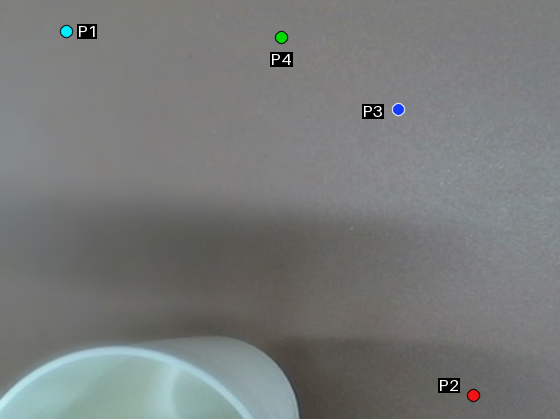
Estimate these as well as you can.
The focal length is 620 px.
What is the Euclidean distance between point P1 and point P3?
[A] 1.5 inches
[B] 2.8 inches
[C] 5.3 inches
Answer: [C] 5.3 inches
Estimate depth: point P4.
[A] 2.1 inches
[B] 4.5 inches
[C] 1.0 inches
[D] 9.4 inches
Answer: [D] 9.4 inches
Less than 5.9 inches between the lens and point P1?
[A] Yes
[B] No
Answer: [B] No
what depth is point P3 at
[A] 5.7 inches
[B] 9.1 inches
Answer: [B] 9.1 inches
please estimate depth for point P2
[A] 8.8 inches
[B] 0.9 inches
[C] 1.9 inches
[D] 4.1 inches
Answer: [A] 8.8 inches
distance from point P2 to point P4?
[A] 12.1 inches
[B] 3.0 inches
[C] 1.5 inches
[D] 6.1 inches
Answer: [D] 6.1 inches
